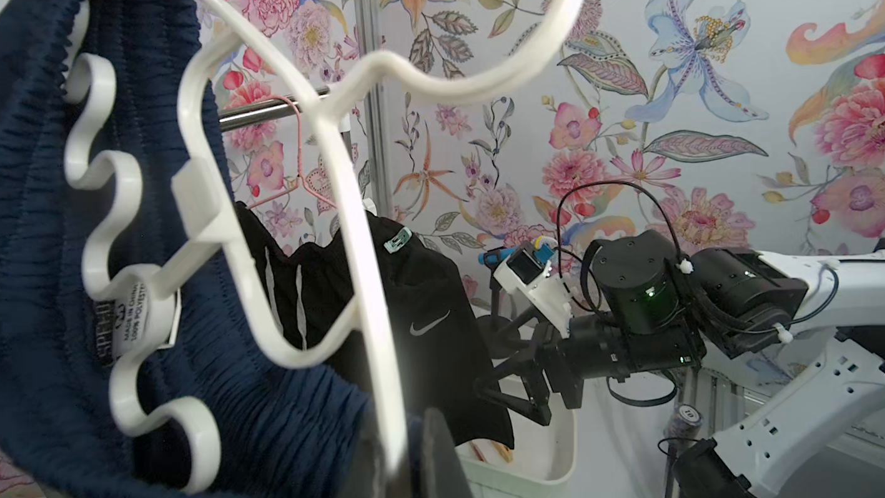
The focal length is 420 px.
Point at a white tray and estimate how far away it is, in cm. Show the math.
Position in the image: (538, 463)
Edge pixels: (484, 486), (576, 427)
Size in pixels = sqrt((576 - 484)^2 + (486 - 427)^2) = 109 px
Physical size: about 16.8 cm
Depth = focal length * physical size / size in pixels = 420 * 16.8 / 109 = 64.7 cm
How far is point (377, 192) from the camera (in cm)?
112.2
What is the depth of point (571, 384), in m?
0.40
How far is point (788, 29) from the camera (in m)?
0.58
